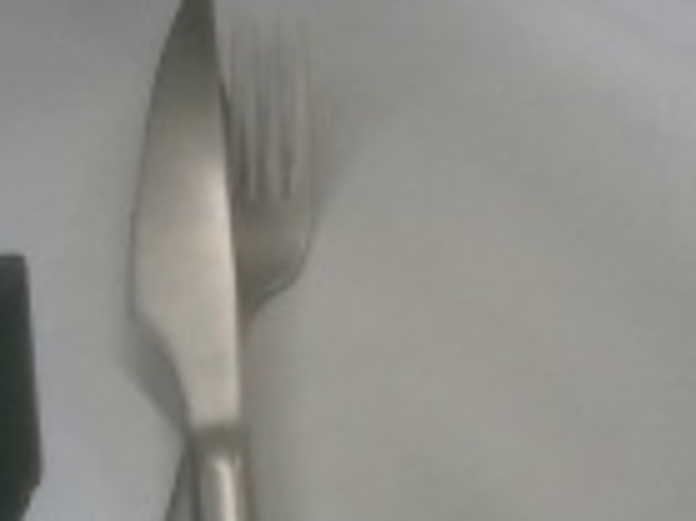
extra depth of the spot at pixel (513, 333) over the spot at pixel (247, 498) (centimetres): 2.8
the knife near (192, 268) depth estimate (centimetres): 21.0
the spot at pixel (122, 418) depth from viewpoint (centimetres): 20.8
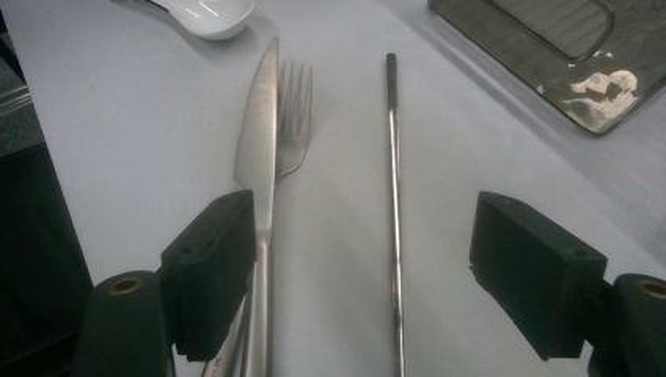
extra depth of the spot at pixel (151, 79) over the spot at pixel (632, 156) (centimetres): 3.3
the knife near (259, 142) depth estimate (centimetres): 17.9
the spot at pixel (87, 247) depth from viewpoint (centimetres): 17.3
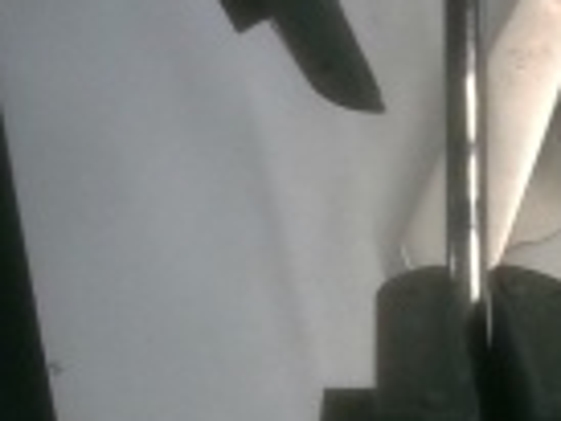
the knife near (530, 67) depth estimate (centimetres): 18.3
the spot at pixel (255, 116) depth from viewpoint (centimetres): 20.8
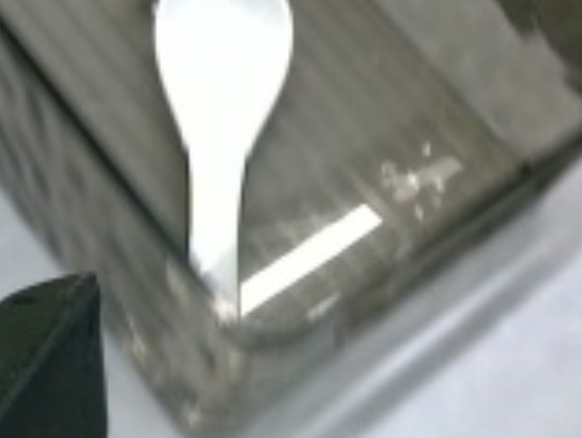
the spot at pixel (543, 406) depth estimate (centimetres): 23.6
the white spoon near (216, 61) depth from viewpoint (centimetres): 24.6
